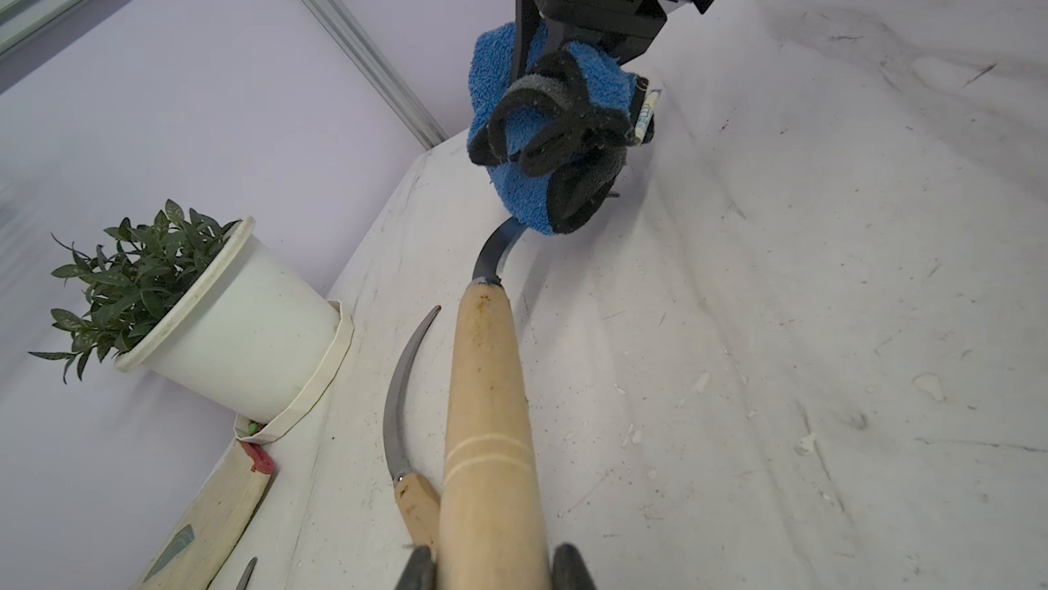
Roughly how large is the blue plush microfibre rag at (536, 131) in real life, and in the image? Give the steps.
Physical size ≈ 8.6 cm
Opposite edges: (503, 203), (578, 42)
Size in the image = √((578 - 503)² + (203 - 42)²) = 178 px
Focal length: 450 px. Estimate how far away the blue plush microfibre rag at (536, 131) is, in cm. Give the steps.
Depth = focal length · physical size / size in the image = 450 · 8.6 / 178 = 21.7 cm
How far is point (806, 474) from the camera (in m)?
0.156
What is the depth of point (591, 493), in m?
0.203
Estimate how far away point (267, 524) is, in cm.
36.6
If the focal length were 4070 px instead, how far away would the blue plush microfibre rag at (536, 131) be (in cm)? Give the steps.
Depth = focal length · physical size / size in the image = 4070 · 8.6 / 178 = 196.6 cm
